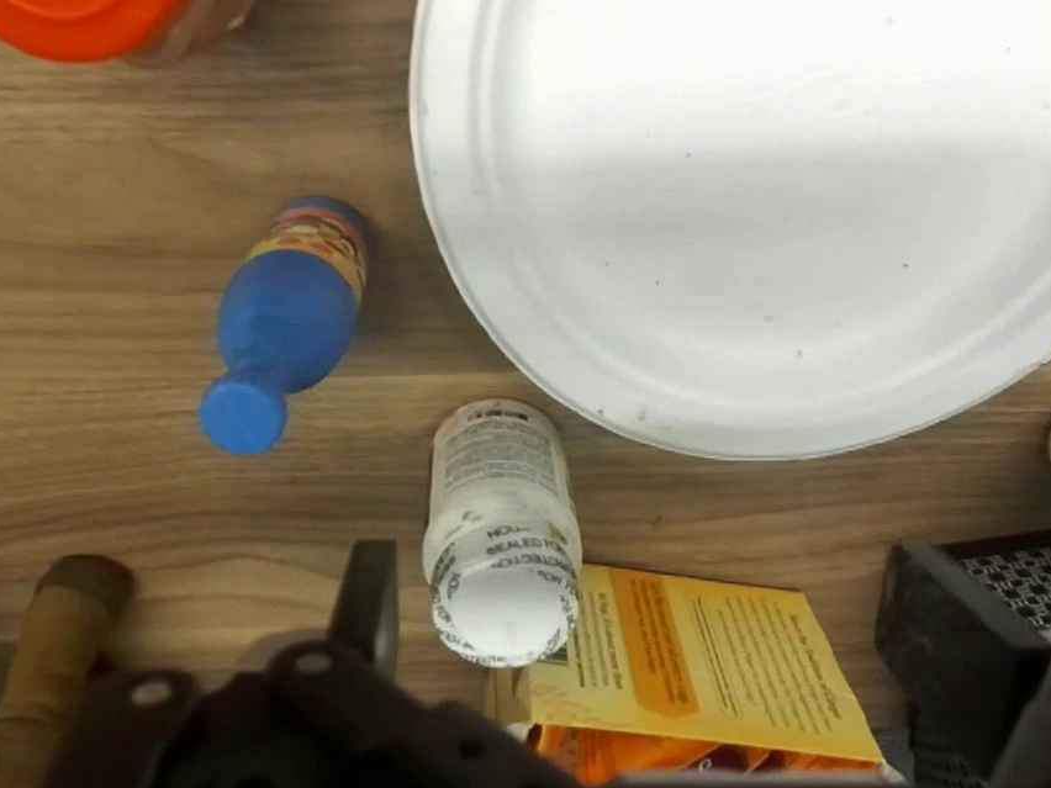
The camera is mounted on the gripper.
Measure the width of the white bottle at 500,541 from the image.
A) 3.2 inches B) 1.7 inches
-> B)
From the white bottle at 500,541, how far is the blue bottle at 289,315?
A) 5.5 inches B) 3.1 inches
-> B)
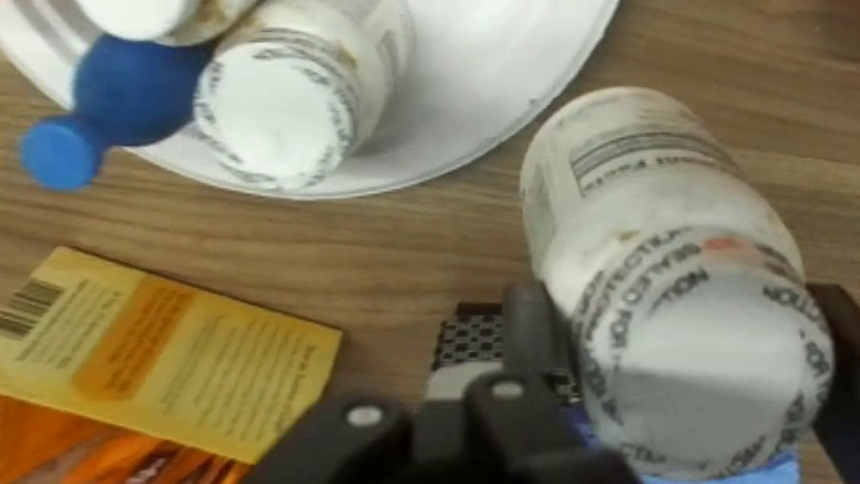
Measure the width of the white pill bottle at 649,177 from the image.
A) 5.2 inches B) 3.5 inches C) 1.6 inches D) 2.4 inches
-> C)
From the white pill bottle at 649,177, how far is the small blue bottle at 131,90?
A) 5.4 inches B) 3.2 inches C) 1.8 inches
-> A)
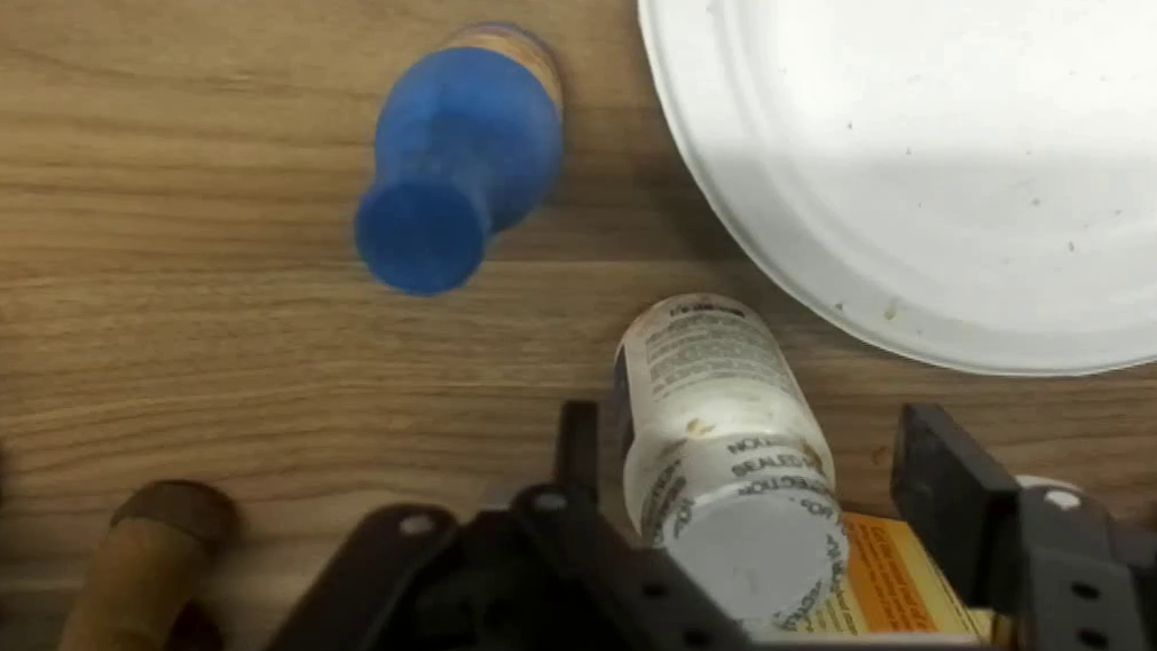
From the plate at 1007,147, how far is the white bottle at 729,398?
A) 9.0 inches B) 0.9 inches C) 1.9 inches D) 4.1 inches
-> D)
